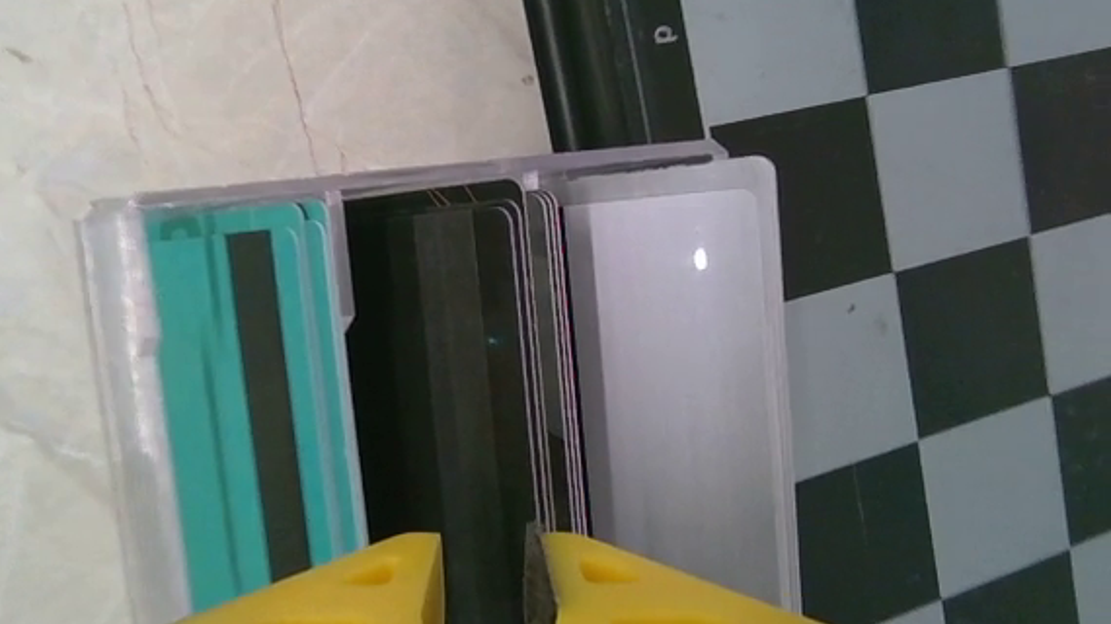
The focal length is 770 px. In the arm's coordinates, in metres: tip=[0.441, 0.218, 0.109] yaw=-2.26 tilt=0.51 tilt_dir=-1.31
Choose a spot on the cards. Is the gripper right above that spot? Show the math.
Cards: pixel (244, 404)
Where the gripper would land: (408, 470)
Error right in the picture ≈ -0.028 m
Error up in the picture ≈ 0.013 m
Picture right, in the arm's axes = (cos(yaw), sin(yaw)) = (cos(-2.26), sin(-2.26)) = (-0.636, -0.772)
Picture up, in the arm's axes = (-sin(yaw), cos(yaw)) = (0.772, -0.636)
Move = error right * picture right + error up * picture up = -0.028 * (-0.636, -0.772) + 0.013 * (0.772, -0.636) = (0.028, 0.013) m
New position = tip + move = (0.441, 0.218) + (0.028, 0.013) = (0.469, 0.231) m
Length of the move = sqrt(0.028^2 + 0.013^2) = 0.031 m
Lined up (within 0.02 m)? 0.031 >= 0.02, so no
